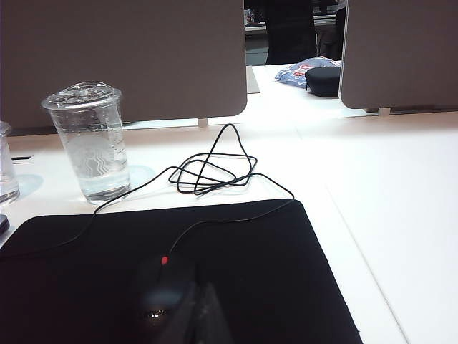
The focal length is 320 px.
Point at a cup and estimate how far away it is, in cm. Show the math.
Location: (84, 111)
Endpoints: (74, 84), (125, 192)
Size in pixels = √((125 − 74)² + (192 − 84)²) = 119 px
Real size ≈ 16.0 cm
Depth = focal length × real size ÷ size in pixels = 320 × 16.0 ÷ 119 = 43.0 cm
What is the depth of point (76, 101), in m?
0.402
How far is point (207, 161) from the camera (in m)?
0.568
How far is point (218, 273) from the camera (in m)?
0.319
